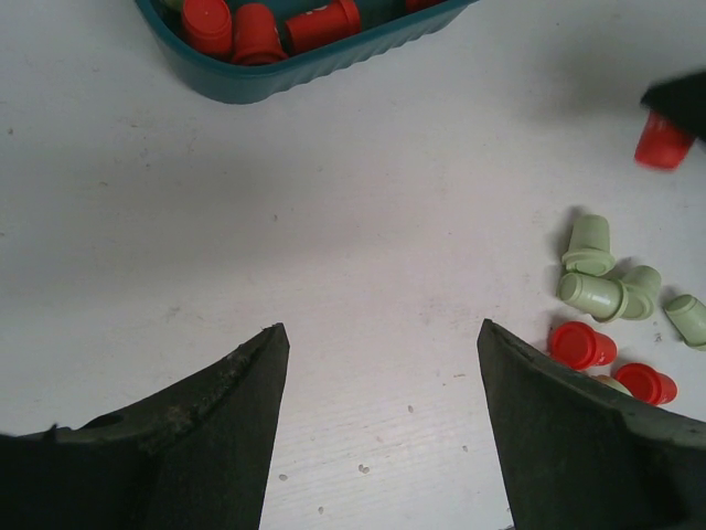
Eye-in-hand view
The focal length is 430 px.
Between the spot at pixel column 585, row 282 and the spot at pixel column 211, row 149, the greater distance from the camera belongs to the spot at pixel column 585, row 282.
The spot at pixel column 367, row 336 sits 29 centimeters from the camera.
Of the spot at pixel column 340, row 484 and the spot at pixel column 510, row 129, the one in front from the camera's view is the spot at pixel column 340, row 484.
From the viewpoint of this photo, the spot at pixel column 438, row 165 is 32 centimeters away.
The distance from the camera to the spot at pixel column 320, row 375 is 28 centimeters.
